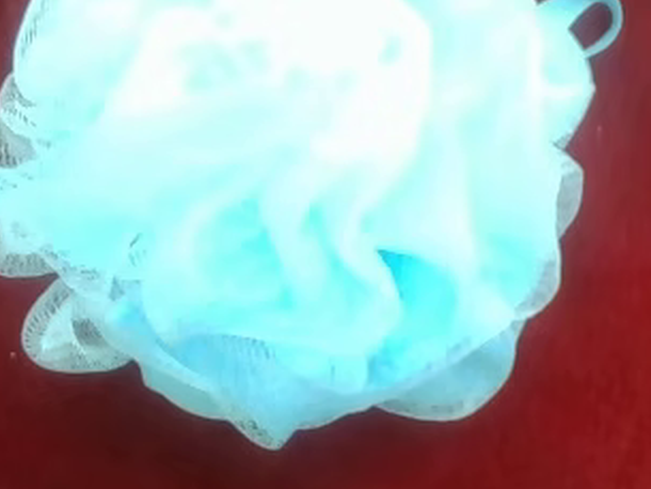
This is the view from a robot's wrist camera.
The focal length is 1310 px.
As far as I can tell, the spot at (477, 45) is 28.7 cm from the camera.
From the lens, the spot at (122, 421) is about 36.3 cm away.
The spot at (502, 112) lies at roughly 28.8 cm from the camera.
The spot at (229, 178) appears at a camera distance of 27.5 cm.
distance from the spot at (246, 235) to the spot at (477, 45) is roughly 6.5 cm
The distance from the camera to the spot at (502, 75) is 28.8 cm.
